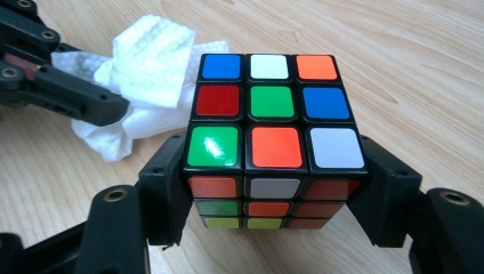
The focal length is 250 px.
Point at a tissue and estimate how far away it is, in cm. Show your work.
Pixel: (150, 71)
Edge pixels: (126, 28), (167, 129)
Size in pixels = √((167 - 126)² + (129 - 28)²) = 109 px
True size ≈ 5.4 cm
Distance from the camera = focal length × true size / size in pixels = 250 × 5.4 / 109 = 12.4 cm
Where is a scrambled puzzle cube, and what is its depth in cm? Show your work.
Pixel: (274, 167)
Edge pixels: (186, 140), (360, 140)
Size in pixels = 360 - 186 = 174 px
True size ≈ 4.9 cm
Distance from the camera = focal length × true size / size in pixels = 250 × 4.9 / 174 = 7.0 cm
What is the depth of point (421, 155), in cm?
14.9
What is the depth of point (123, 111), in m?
0.127
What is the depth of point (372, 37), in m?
0.209
